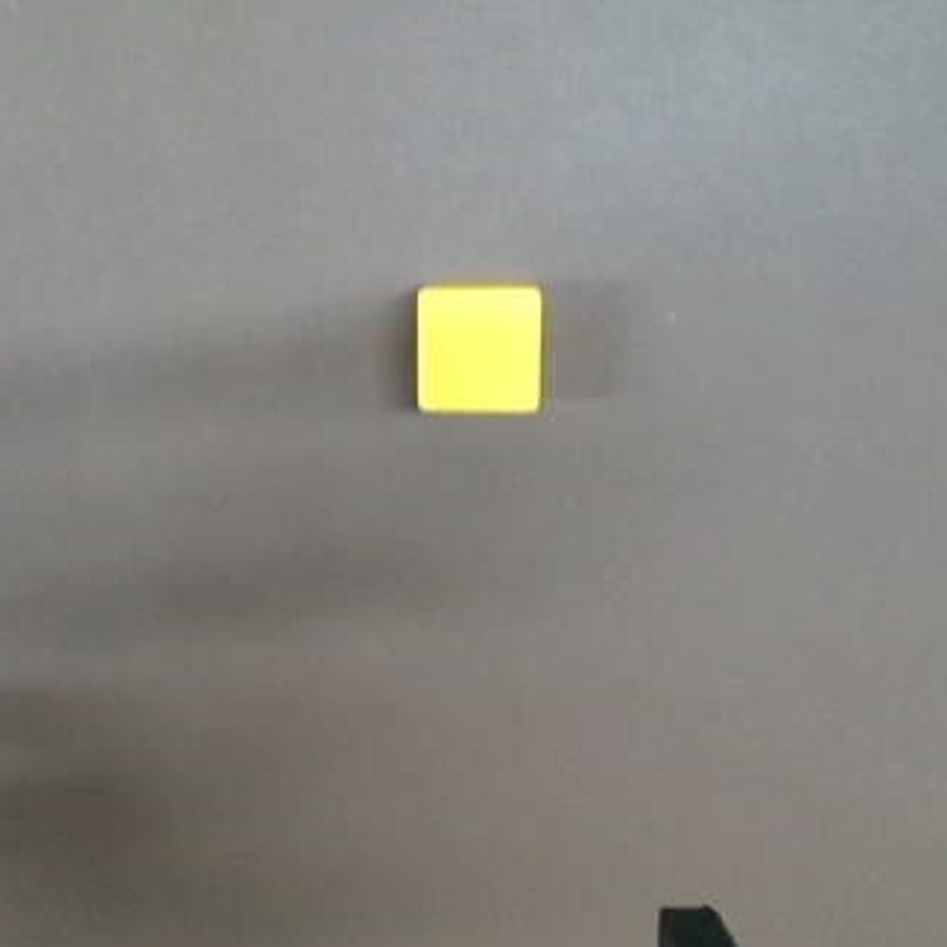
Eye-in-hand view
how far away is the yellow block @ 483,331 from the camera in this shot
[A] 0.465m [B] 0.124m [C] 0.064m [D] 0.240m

A

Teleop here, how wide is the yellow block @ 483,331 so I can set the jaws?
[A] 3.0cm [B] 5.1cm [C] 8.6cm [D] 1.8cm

B

